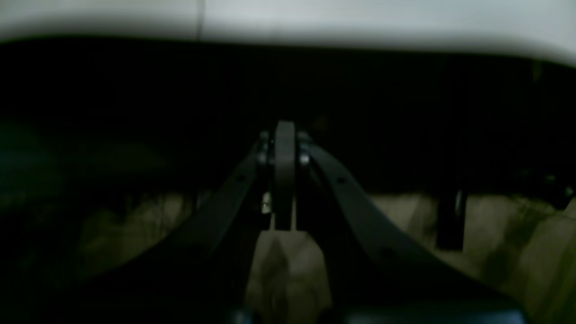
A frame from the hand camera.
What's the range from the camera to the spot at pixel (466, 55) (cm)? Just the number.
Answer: 18.7
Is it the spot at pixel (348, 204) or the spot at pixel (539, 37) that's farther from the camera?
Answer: spot at pixel (539, 37)
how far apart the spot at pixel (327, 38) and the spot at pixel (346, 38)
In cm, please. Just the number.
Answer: 1.3
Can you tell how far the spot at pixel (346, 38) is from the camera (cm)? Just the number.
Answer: 17.6
